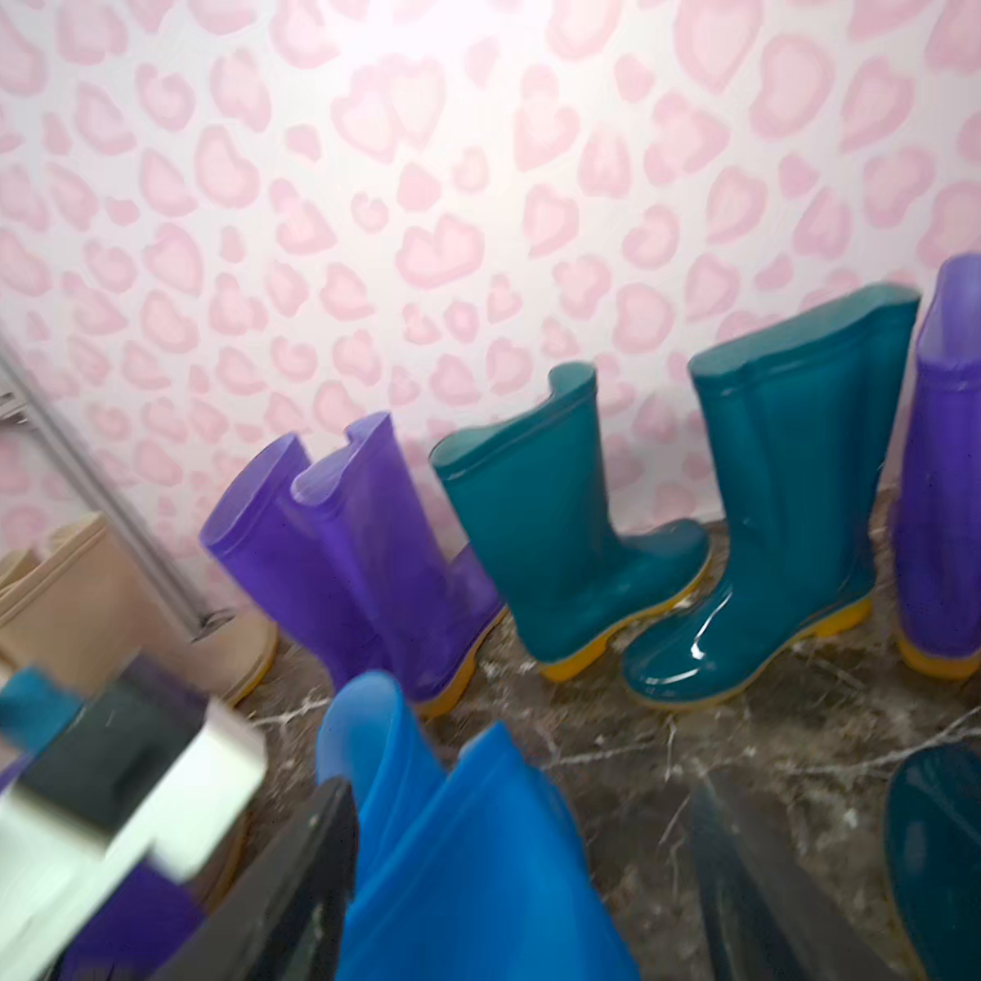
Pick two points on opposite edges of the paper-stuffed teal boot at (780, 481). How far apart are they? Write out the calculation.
Physical size ≈ 29.8 cm
Endpoints: (734, 692), (819, 306)
Size in pixels = √((819 − 734)² + (692 − 306)²) = 395 px
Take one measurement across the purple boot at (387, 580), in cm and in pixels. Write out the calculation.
Physical size ≈ 30.0 cm
Endpoints: (266, 447), (472, 673)
Size in pixels = √((472 − 266)² + (673 − 447)²) = 306 px
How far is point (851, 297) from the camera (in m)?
0.391
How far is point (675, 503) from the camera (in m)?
0.718
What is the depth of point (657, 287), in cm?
59.0
